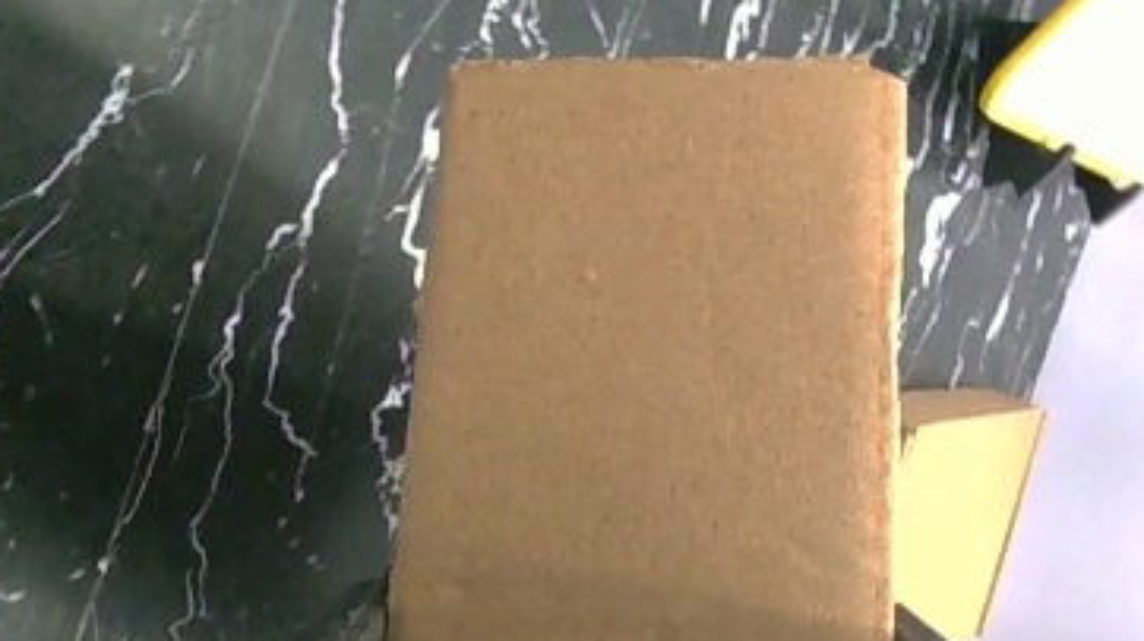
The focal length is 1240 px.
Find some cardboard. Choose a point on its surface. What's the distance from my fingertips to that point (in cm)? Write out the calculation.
Where the fingertips would meet: pixel (628, 617), depth ~ 14.9 cm
Cardboard: pixel (643, 611), depth ~ 12.5 cm
Ahead = object depth - fingertip depth = 12.5 - 14.9 = -2.4 cm
Right of the fingertips ~ 0.2 cm
Down from the fingertips ~ -0.4 cm
Total distance = sqrt(ahead**2 + right**2 + down**2) = sqrt((-2.4)**2 + 0.2**2 + (-0.4)**2) = 2.4 cm
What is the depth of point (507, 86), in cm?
13.9
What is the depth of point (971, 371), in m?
0.63
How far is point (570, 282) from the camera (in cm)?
13.3
